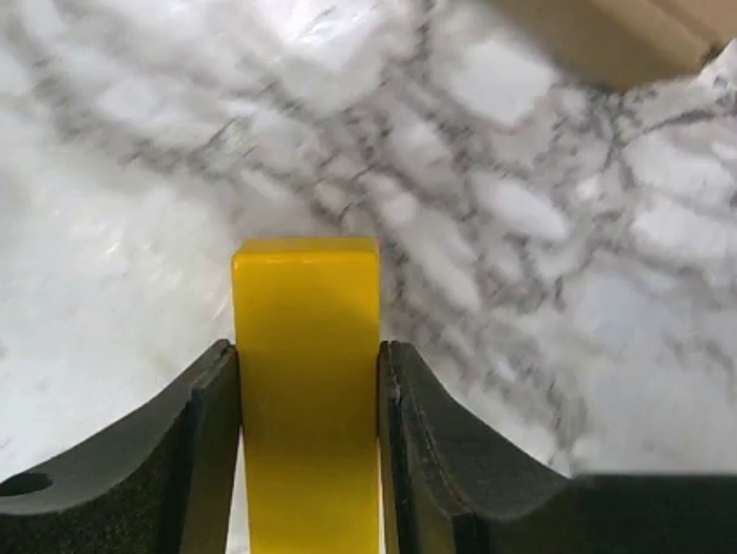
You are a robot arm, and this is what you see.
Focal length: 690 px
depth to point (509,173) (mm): 159
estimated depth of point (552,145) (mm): 158
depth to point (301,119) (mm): 156
